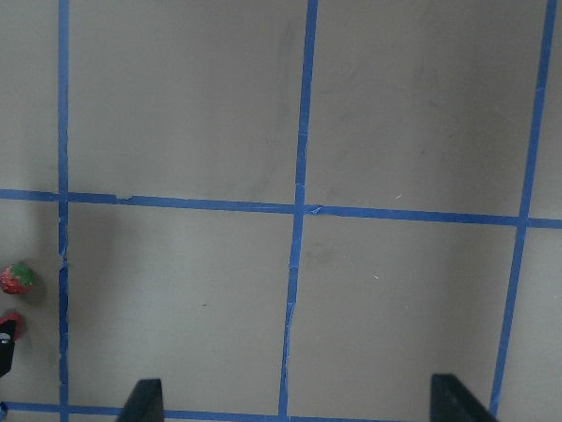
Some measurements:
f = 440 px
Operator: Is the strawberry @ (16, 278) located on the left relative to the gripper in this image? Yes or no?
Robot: yes
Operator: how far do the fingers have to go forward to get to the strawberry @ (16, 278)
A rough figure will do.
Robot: 0.27 m
